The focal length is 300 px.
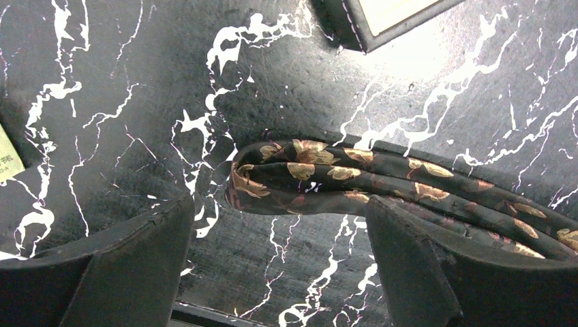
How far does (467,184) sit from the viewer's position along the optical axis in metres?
0.195

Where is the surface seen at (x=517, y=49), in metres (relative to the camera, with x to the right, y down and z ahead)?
(0.140, -0.070, 0.174)

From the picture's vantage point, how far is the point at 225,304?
25.2cm

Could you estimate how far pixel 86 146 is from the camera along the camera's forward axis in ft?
0.630

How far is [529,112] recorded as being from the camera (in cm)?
18.9

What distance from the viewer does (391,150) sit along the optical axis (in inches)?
7.77

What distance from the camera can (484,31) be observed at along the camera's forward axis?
0.169 meters

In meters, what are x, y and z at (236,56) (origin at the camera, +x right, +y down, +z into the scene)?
(-0.027, -0.064, 0.172)

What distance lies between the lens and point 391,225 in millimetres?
115

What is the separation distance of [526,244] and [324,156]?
0.158 m

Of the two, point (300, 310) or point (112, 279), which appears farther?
point (300, 310)

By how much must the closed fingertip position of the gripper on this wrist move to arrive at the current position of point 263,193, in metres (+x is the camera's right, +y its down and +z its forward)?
(-0.009, -0.003, 0.018)

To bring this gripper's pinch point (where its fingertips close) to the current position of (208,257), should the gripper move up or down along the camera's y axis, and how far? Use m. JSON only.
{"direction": "down", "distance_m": 0.054}

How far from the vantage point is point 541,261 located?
0.225 feet

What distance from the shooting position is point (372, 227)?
14.0cm

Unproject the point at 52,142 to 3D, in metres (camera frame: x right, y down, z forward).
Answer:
(-0.151, -0.016, 0.191)

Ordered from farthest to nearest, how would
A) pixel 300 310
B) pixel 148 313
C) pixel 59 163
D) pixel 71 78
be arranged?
pixel 300 310, pixel 59 163, pixel 71 78, pixel 148 313

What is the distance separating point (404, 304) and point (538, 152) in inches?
6.93

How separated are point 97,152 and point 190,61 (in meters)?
0.090

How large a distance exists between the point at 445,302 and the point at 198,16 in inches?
6.82

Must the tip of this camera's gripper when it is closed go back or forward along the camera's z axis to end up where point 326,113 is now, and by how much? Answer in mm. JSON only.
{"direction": "forward", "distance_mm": 38}

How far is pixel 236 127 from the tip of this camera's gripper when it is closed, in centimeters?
6.5

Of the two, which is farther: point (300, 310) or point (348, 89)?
point (300, 310)

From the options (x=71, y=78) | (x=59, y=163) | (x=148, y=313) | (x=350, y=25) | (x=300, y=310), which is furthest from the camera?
(x=300, y=310)

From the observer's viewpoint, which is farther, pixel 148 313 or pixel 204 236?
pixel 204 236

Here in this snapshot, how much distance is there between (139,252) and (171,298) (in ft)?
0.123

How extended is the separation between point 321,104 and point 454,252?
12.6 centimetres
